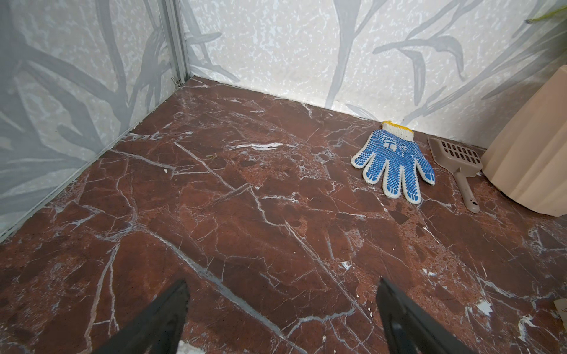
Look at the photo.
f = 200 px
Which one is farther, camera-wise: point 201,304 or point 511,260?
point 511,260
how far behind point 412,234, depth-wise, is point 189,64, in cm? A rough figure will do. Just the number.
22
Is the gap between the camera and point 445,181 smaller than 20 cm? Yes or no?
No.
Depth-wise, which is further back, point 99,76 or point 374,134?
point 374,134
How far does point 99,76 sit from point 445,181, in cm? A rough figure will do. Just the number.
65
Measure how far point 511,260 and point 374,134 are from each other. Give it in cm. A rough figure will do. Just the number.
28
